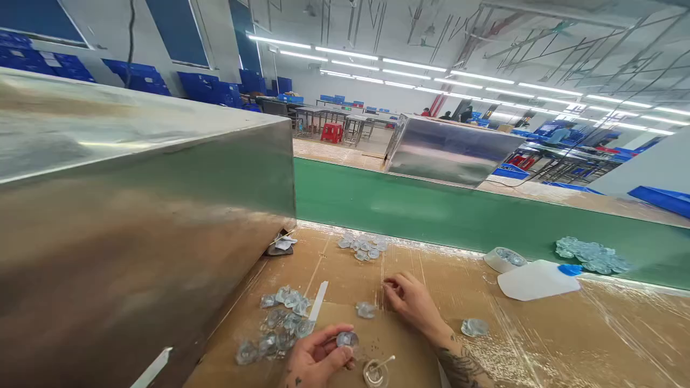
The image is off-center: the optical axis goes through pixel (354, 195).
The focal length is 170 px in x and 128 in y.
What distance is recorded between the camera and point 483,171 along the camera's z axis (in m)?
1.052

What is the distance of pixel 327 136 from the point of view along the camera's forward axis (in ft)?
12.118

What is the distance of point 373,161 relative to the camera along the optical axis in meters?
1.163

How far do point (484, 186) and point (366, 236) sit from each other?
104.9 cm

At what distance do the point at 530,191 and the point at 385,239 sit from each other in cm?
142.7

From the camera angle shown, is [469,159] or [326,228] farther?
[469,159]

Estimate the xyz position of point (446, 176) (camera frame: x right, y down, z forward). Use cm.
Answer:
(58.8, -15.9, 107.4)

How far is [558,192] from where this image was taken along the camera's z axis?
134.9 centimetres

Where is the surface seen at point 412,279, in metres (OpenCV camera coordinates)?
(0.122, 0.236, 0.355)

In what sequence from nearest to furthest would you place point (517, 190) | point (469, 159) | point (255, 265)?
1. point (255, 265)
2. point (469, 159)
3. point (517, 190)

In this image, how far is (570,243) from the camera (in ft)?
2.260

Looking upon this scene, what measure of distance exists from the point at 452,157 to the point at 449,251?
2.494ft

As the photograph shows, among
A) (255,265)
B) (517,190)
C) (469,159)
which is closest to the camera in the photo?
(255,265)

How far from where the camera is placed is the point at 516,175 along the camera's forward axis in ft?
7.428

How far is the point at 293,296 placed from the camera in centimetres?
34.0

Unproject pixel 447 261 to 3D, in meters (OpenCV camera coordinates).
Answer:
(0.274, 0.262, 0.499)

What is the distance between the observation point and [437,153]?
1009 mm

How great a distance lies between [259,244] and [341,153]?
101.0 cm

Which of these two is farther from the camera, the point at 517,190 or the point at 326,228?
the point at 517,190

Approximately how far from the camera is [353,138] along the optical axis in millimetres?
3941

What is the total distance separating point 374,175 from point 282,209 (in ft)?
2.541

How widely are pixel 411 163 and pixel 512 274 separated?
33.06 inches
